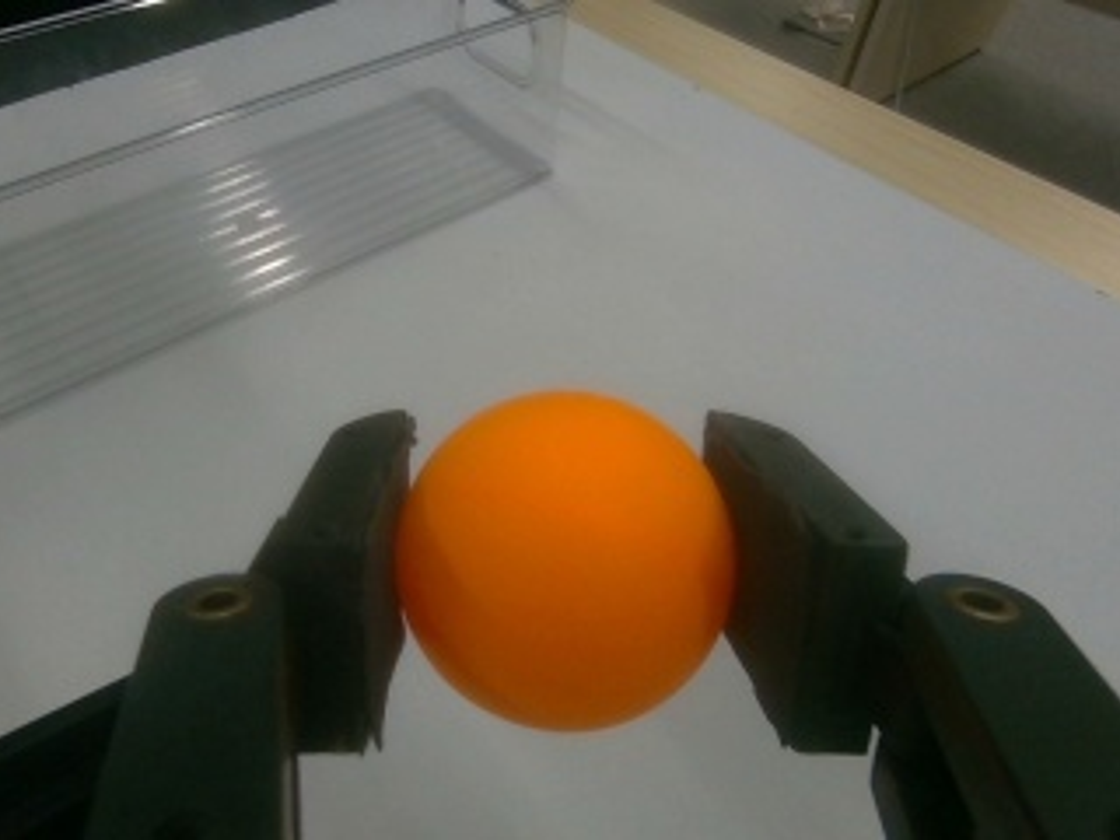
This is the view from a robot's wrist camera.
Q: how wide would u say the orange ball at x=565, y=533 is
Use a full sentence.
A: Width-wise, the orange ball at x=565, y=533 comes in at 3.6 centimetres.
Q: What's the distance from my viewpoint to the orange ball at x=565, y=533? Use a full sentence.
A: From the lens, the orange ball at x=565, y=533 is about 7.6 centimetres away.
